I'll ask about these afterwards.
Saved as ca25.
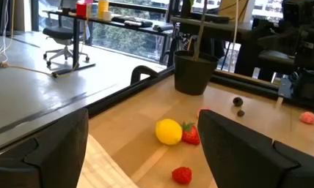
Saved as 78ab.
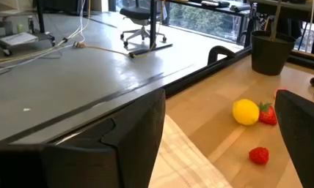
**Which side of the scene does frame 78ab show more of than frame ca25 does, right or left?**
left

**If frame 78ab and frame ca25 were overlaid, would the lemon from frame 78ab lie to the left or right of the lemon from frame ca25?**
right

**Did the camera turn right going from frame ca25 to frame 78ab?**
no

